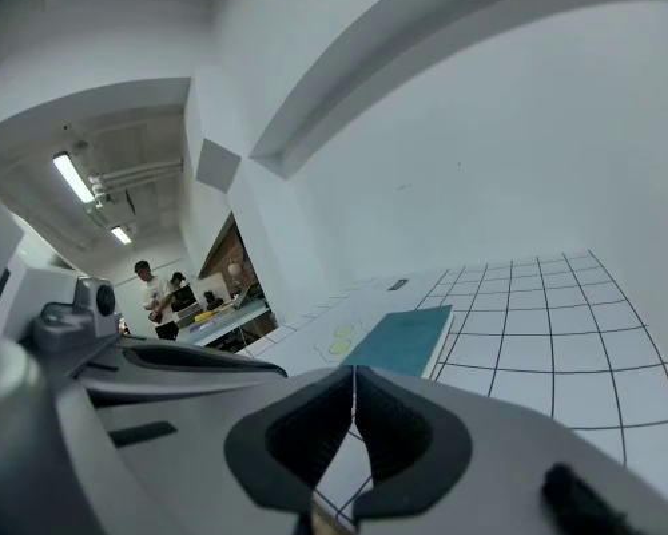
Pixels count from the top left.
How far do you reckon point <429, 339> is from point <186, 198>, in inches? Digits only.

146.4

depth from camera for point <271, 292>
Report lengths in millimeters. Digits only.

1116

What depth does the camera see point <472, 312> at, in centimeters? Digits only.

30.9

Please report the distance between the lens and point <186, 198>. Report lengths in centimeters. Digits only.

276.6

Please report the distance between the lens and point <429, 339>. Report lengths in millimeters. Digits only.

270

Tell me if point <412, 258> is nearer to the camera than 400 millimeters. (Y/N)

N

